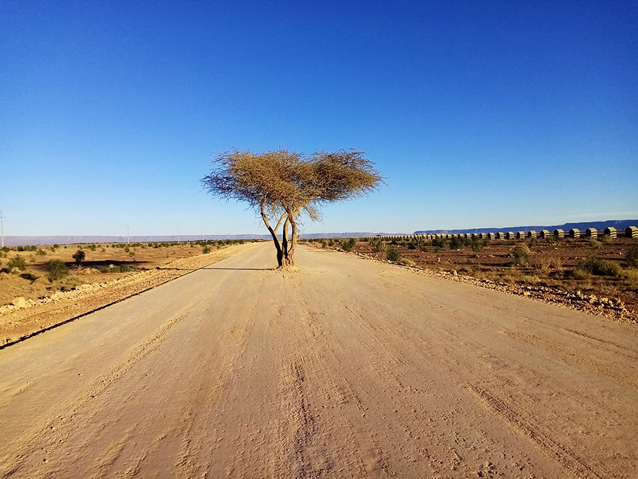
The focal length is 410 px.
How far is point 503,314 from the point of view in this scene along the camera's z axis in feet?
30.3

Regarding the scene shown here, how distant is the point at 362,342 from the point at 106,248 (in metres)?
74.0

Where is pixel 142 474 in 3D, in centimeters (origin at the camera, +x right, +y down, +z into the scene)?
(-139, 185, 321)

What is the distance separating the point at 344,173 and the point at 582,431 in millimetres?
18918

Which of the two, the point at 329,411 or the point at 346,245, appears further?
the point at 346,245

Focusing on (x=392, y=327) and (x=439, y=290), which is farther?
(x=439, y=290)

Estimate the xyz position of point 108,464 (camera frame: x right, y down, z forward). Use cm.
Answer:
(-175, 186, 338)

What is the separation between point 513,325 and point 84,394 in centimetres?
739

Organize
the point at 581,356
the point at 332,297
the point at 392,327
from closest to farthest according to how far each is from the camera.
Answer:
the point at 581,356 → the point at 392,327 → the point at 332,297

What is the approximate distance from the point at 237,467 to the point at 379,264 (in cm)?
2394

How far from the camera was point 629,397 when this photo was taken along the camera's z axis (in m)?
4.48

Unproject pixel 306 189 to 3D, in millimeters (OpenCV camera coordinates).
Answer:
(-680, -2759, 22359)

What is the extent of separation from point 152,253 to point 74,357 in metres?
52.2

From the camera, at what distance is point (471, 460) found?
331 centimetres

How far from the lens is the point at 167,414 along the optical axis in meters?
4.34

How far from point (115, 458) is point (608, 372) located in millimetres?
5748

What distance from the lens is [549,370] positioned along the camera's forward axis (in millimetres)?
5434

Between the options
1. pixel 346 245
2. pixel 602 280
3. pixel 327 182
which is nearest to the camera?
pixel 602 280

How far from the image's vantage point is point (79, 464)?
3.39 metres

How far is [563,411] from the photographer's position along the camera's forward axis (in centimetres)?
414

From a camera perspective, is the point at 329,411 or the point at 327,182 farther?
the point at 327,182

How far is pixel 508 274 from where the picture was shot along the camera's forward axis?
19.0m

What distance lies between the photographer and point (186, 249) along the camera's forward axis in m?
70.5
